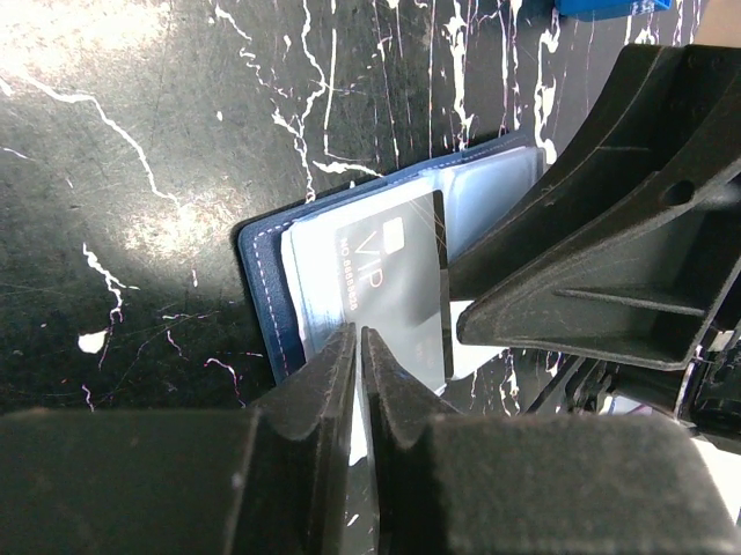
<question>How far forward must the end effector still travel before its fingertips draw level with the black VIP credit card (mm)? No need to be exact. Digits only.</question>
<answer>26</answer>
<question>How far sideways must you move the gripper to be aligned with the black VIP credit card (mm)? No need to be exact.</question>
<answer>12 right</answer>
